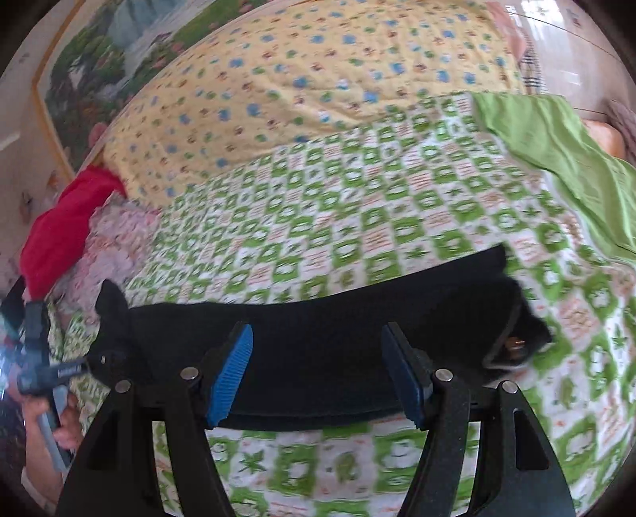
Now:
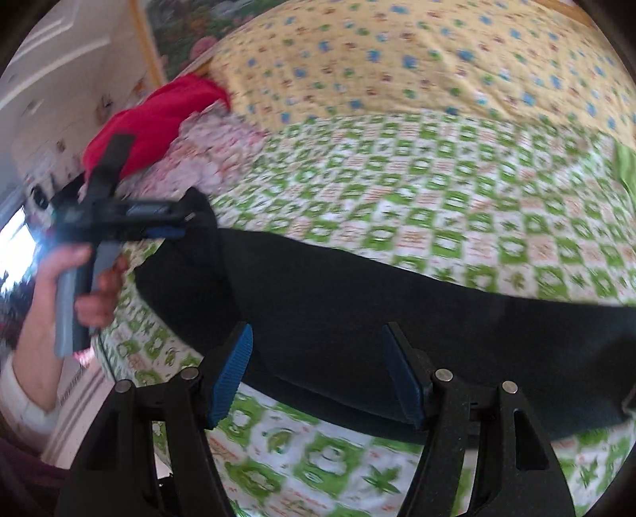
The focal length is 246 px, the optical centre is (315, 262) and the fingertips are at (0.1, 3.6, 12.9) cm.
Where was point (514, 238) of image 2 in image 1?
[350, 241]
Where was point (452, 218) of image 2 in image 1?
[295, 244]
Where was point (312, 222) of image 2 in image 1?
[193, 284]
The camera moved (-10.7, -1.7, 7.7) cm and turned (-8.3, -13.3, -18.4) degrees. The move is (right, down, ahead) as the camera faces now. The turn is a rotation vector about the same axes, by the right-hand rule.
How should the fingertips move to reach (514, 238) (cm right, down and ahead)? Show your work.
In image 1: (350, 241)
Lens distortion: too large to triangulate
Estimated depth ≈ 22.0 cm
Right of the camera ≈ 23.7 cm
Down from the camera ≈ -2.9 cm
Offset = (right, down, depth) − fingertips = (23.7, -2.9, 22.0) − (0.1, 3.6, 12.9) = (23.6, -6.5, 9.1) cm
Between the fingers? no
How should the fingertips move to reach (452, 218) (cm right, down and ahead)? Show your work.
In image 1: (295, 244)
Lens distortion: too large to triangulate
Estimated depth ≈ 28.3 cm
Right of the camera ≈ 18.0 cm
Down from the camera ≈ -5.7 cm
Offset = (right, down, depth) − fingertips = (18.0, -5.7, 28.3) − (0.1, 3.6, 12.9) = (17.9, -9.3, 15.4) cm
Between the fingers? no
